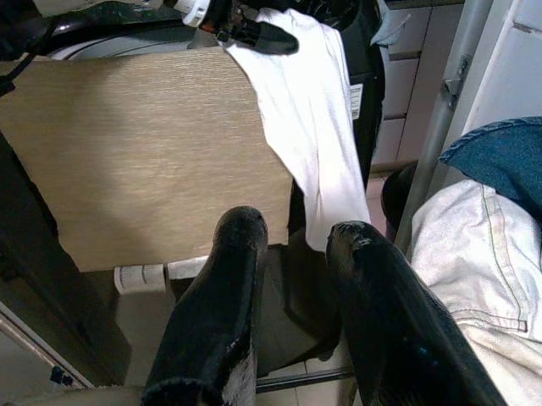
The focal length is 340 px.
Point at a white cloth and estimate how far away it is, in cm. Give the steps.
Location: (301, 88)
Edges: (266, 141), (350, 106)
Size in the image = sqrt((350 - 266)^2 + (141 - 106)^2) = 91 px
Real size: about 11.0 cm
Distance from the camera = focal length * real size / size in the image = 340 * 11.0 / 91 = 41.1 cm
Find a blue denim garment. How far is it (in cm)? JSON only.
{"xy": [500, 154], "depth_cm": 29.4}
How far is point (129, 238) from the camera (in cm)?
47.7
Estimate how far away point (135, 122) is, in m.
0.39
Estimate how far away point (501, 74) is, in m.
0.35
